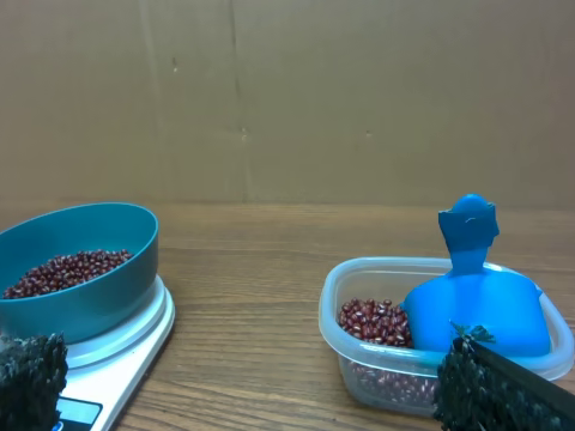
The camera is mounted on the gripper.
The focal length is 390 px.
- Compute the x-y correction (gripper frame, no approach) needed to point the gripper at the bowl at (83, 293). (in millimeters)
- 129 mm to the left, 101 mm down
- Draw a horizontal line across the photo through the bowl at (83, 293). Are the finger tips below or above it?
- below
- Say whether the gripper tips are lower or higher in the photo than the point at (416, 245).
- lower
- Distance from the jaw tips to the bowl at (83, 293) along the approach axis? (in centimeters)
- 16.1 cm
